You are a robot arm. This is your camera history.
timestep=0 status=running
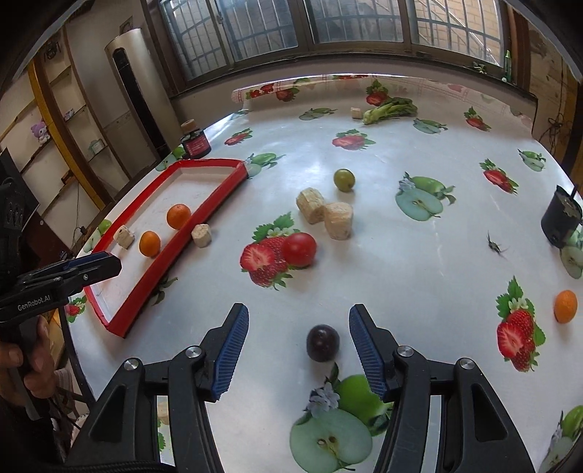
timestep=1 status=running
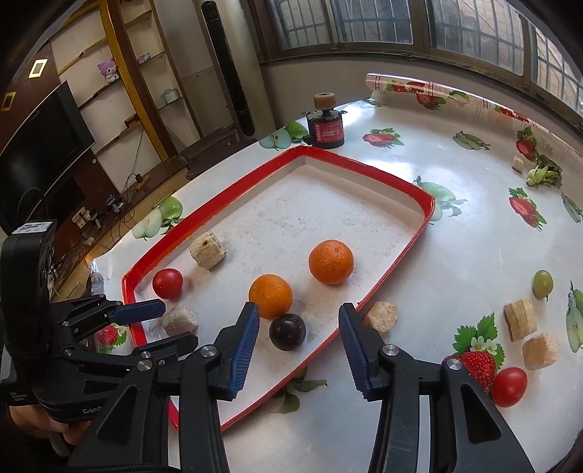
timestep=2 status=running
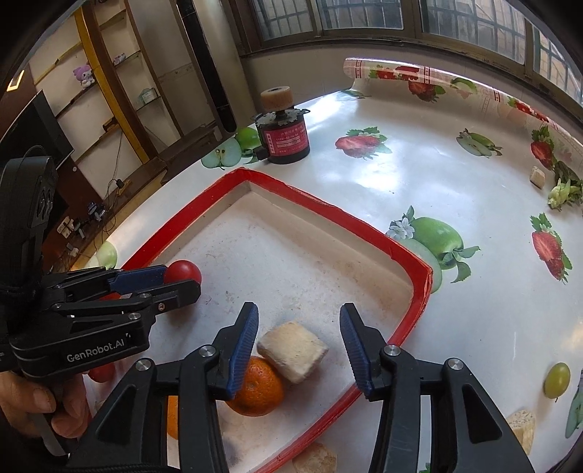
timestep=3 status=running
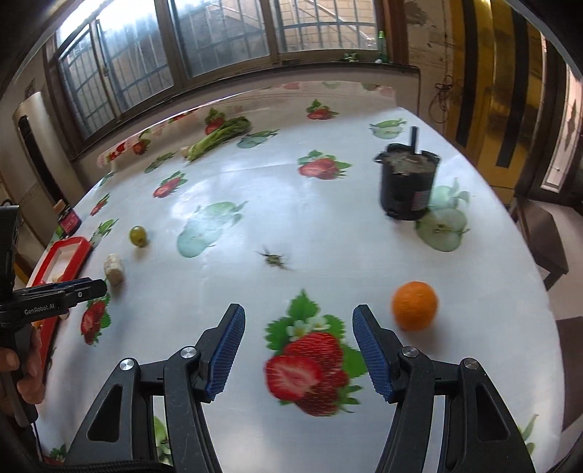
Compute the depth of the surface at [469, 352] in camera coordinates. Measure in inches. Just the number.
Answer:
4.7
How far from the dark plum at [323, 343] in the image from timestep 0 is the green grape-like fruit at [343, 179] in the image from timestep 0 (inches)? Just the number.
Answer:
7.3
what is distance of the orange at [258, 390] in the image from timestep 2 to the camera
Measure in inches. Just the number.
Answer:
3.8
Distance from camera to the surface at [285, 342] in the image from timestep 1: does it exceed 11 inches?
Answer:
No.
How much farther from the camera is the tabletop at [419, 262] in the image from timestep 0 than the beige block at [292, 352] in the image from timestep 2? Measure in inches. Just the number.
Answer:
3.2
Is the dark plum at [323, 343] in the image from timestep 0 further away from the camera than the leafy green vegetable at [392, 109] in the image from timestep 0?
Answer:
No.
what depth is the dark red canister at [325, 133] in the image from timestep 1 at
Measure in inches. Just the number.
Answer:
12.5
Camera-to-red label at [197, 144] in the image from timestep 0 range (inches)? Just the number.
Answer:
16.5
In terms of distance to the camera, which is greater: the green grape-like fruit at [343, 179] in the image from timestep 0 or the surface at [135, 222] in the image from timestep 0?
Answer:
surface at [135, 222] in the image from timestep 0
